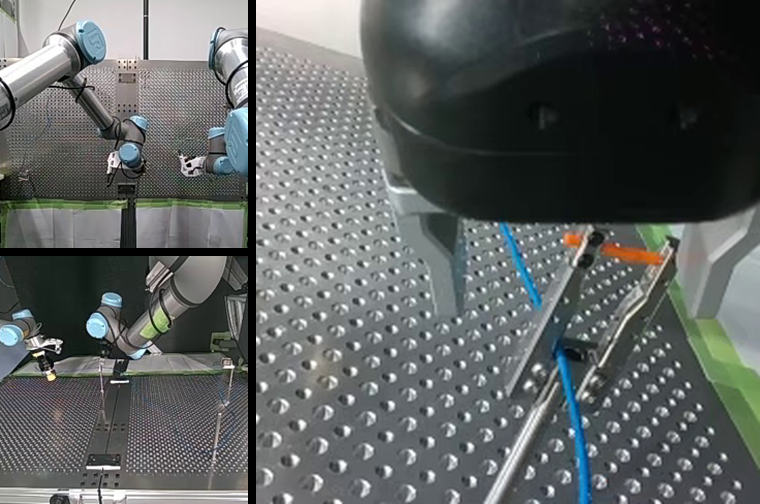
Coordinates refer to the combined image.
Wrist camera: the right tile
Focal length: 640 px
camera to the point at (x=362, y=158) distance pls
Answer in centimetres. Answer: About 54.5 cm
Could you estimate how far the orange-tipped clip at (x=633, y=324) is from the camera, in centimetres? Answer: About 18.5 cm
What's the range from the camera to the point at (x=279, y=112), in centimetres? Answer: About 56.4 cm
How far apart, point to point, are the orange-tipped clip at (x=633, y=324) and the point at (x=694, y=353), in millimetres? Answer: About 298 mm
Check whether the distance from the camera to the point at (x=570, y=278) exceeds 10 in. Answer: No
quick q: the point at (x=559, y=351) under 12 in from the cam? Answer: Yes
